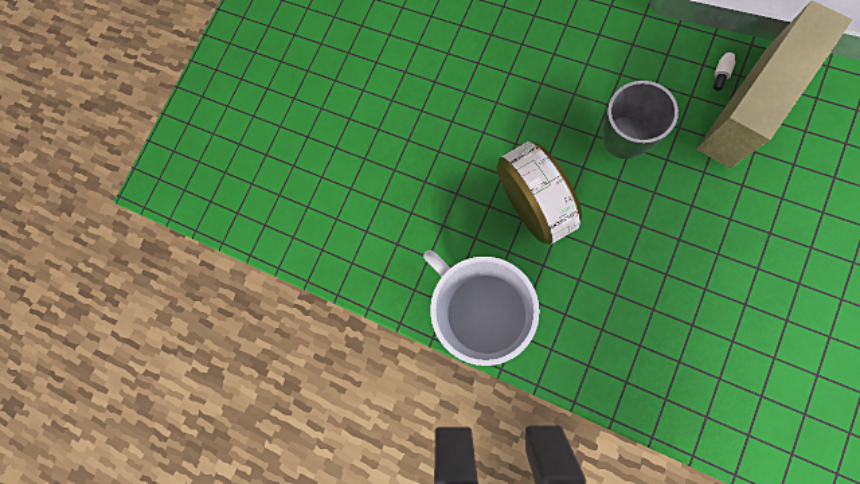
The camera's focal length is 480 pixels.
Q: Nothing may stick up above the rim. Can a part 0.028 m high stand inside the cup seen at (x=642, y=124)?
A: Yes.
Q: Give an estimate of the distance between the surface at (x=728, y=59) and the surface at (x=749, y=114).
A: 0.095 m.
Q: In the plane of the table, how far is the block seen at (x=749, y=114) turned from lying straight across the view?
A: 53 degrees.
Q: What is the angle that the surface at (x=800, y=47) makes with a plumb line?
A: 90 degrees.
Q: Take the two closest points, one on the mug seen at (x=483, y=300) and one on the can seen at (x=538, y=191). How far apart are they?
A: 0.037 m.
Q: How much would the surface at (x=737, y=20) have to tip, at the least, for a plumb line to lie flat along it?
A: 0 degrees.
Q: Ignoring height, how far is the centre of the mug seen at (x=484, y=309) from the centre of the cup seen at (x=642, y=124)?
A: 0.210 m.
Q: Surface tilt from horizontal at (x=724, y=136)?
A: 90 degrees.
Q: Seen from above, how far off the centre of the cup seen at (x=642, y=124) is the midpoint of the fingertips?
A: 0.240 m.
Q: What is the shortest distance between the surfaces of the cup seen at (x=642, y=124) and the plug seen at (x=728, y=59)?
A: 0.067 m.
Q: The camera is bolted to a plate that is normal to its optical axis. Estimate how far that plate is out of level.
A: 13 degrees.
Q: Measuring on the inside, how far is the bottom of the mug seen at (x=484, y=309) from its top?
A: 0.074 m.
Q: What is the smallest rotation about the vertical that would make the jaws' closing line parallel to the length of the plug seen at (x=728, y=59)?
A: 66 degrees.
